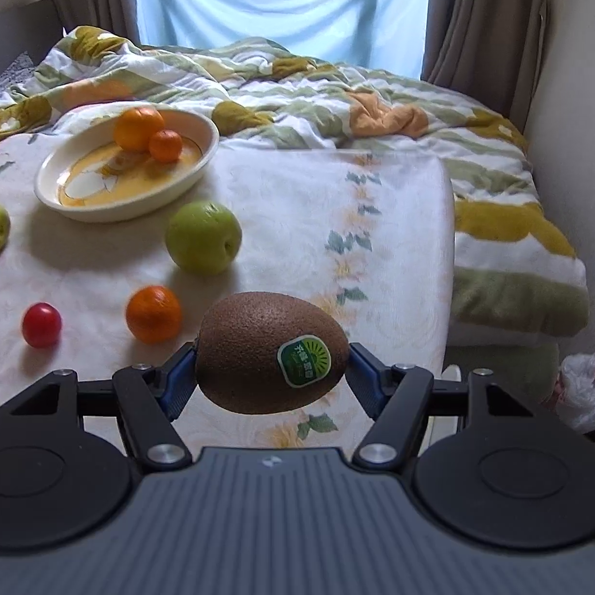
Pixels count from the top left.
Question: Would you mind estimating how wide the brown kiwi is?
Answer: 0.052 m

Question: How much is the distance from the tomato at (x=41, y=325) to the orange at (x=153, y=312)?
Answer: 0.086 m

